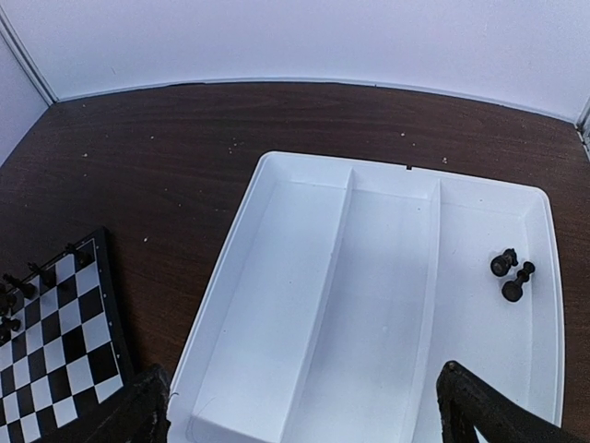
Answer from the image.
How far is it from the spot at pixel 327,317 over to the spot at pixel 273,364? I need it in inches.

It's about 2.2 inches.

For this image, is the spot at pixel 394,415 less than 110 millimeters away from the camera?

No.

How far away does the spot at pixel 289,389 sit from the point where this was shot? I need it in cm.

20.9 centimeters, roughly.

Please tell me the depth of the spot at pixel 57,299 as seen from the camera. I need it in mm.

261 millimeters or so.

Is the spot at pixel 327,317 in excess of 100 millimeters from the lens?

Yes.

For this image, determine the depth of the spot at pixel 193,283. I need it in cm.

Looks like 27.2 centimeters.

